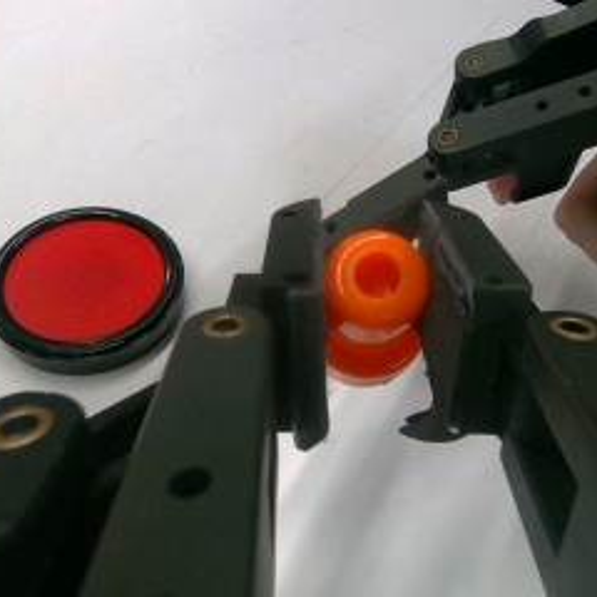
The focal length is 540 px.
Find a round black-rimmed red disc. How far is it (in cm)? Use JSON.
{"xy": [83, 284], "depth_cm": 19.4}
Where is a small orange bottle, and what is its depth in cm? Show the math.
Location: (374, 264)
Edges: (378, 232), (378, 381)
Span in the image = 381 - 232 = 149 px
Actual span ≈ 3.1 cm
Depth = focal length · actual span / span in the image = 540 · 3.1 / 149 = 11.2 cm
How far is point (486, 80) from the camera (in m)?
0.140
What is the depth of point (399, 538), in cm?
17.3
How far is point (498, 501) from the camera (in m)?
0.186
